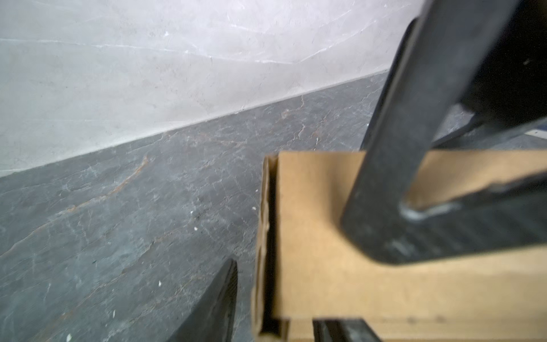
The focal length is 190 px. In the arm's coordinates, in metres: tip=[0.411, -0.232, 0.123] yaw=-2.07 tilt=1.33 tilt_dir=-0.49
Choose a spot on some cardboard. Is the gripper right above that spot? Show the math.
Cardboard: pixel (310, 285)
Where the gripper would land: (276, 327)
Offset right in the picture ≈ 0.013 m
Offset up in the picture ≈ -0.017 m (measured in the arm's xy plane; from this camera angle, the point appears above the landing spot)
Picture right, in the arm's axes = (cos(yaw), sin(yaw)) = (cos(-2.07), sin(-2.07)) = (-0.479, -0.878)
Picture up, in the arm's axes = (-sin(yaw), cos(yaw)) = (0.878, -0.479)
Move = offset right × picture right + offset up × picture up = 0.013 × (-0.479, -0.878) + (-0.017) × (0.878, -0.479) = (-0.021, -0.003) m
Goal = tip + move = (0.411, -0.232) + (-0.021, -0.003) = (0.390, -0.235) m
Distance to move = √((-0.021)² + (-0.003)²) = 0.021 m
Lined up (within 0.02 m)? 0.021 ≥ 0.02, so no
